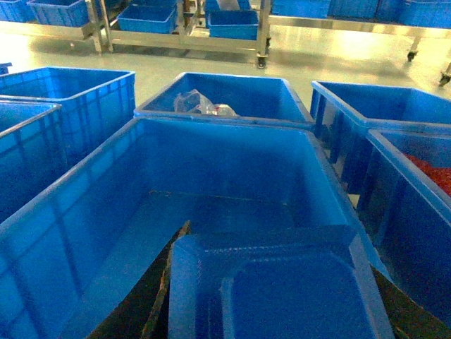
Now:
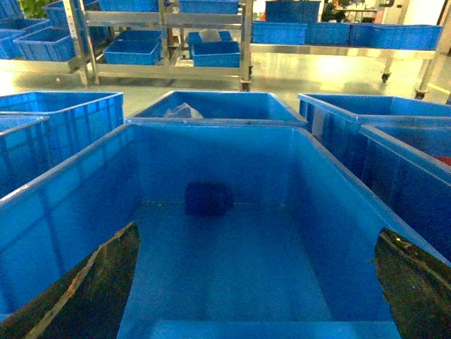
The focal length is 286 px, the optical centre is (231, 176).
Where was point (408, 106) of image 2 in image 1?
[424, 103]
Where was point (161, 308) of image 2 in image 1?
hidden
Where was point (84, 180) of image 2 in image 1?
[94, 183]
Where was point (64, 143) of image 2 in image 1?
[76, 128]
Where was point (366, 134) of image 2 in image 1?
[372, 141]
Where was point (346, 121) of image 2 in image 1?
[354, 124]
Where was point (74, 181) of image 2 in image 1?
[84, 186]
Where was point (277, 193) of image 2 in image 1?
[280, 191]
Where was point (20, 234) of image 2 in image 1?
[35, 243]
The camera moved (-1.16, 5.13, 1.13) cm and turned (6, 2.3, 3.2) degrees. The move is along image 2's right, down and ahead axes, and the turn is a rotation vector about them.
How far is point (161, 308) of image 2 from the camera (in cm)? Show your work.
In image 1: hidden, so can't triangulate
Depth ≈ 33.8 cm
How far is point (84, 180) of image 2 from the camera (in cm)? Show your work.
In image 1: (94, 183)
Lens distortion: small
With the camera's turn undone = (94, 183) rotated by (-6, -2.3, -3.2) degrees = (80, 222)
Shift in y = 222 − 180 = 42 px
Pixels from centre = 222 − 176 = 46 px
Depth = (focal length × move down − pixels from centre × move ahead) / shift = (286 × 5.13 − 46 × 1.13) / 42 = (1467.18 − 51.98) / 42 = 1415.2 / 42 = 33.7 cm
